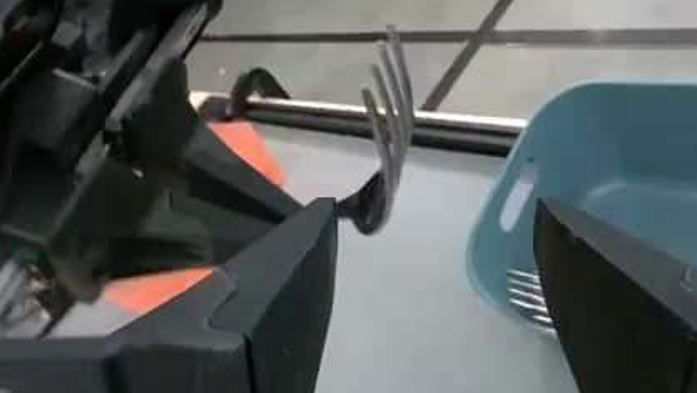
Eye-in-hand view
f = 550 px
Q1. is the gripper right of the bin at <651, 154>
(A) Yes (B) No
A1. B

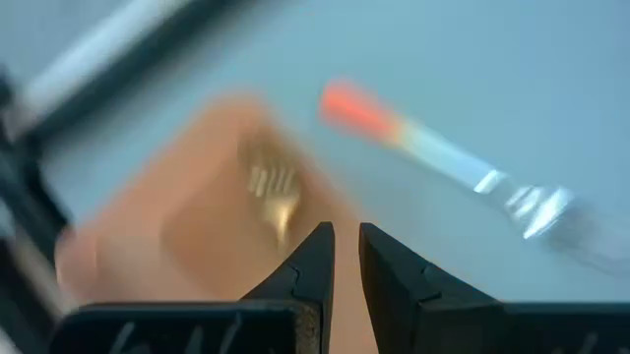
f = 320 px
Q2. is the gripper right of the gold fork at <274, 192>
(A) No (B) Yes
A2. B

